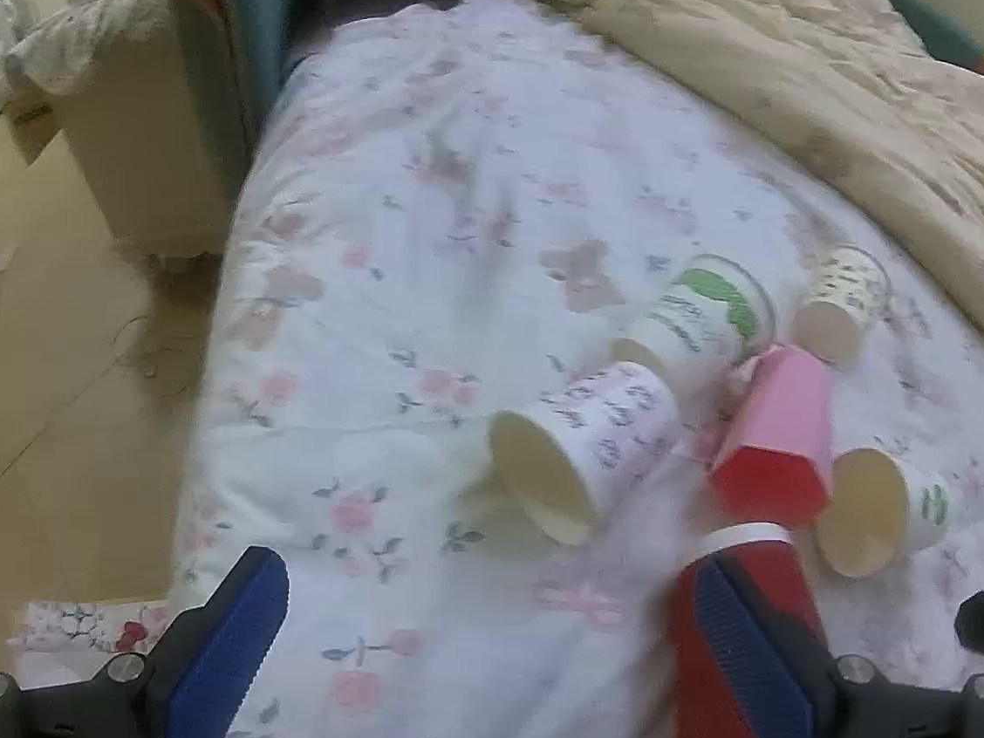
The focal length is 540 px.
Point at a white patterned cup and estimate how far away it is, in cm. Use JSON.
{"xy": [575, 449], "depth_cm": 21.0}
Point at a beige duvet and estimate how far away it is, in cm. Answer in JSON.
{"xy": [759, 47], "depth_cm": 45.5}
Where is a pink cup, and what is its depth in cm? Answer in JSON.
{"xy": [769, 473], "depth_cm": 24.0}
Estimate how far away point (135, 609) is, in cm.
47.4
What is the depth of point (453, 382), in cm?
29.5
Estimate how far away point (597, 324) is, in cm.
32.7
